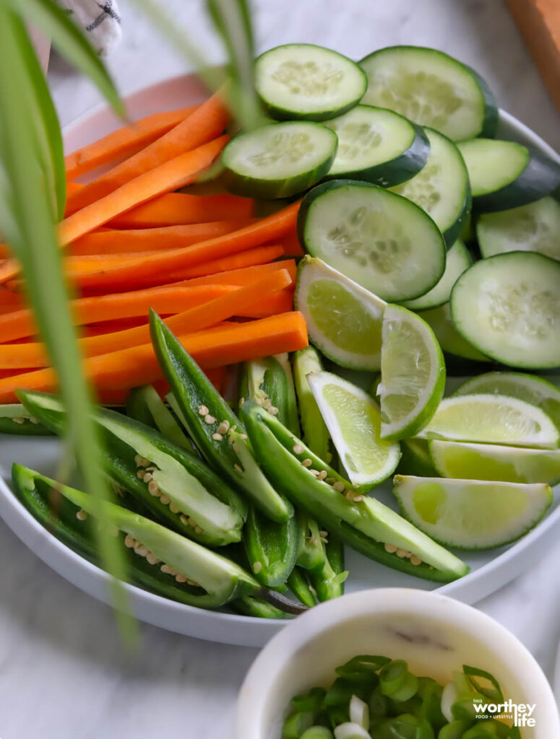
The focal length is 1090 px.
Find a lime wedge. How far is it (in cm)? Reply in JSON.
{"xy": [471, 510], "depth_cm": 34.6}
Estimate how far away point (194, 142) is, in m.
0.412
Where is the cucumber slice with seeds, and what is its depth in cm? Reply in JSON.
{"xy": [373, 239], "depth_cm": 38.1}
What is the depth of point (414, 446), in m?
0.360
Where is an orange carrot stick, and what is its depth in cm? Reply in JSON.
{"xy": [178, 258], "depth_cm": 38.9}
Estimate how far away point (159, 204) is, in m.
0.403
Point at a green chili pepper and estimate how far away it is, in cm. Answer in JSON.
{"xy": [141, 546], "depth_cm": 33.3}
